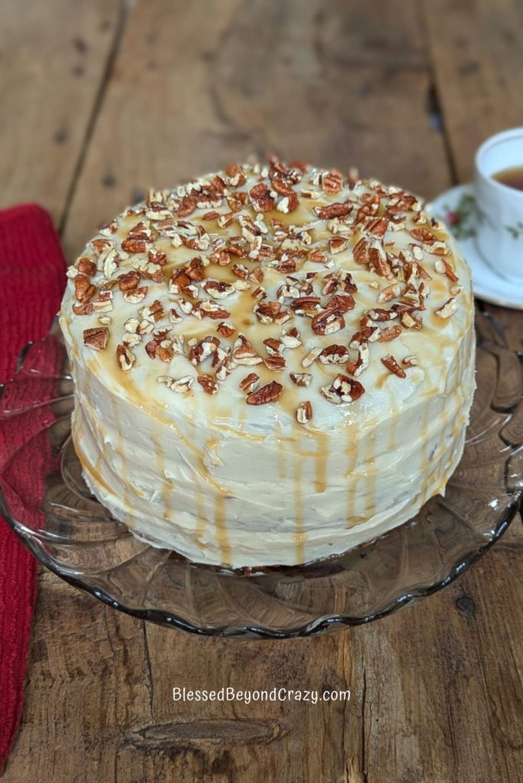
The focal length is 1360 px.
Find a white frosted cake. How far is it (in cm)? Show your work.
Location: (269, 363)
Edges: (75, 438), (470, 288)
Apparent size = sqrt((470 - 75)^2 + (438 - 288)^2) = 423 px
Real size ≈ 24.0 cm
Distance from the camera = focal length * real size / apparent size = 1360 * 24.0 / 423 = 77.2 cm
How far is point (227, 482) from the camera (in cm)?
74.8
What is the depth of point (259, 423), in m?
0.728
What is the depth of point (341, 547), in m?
0.797
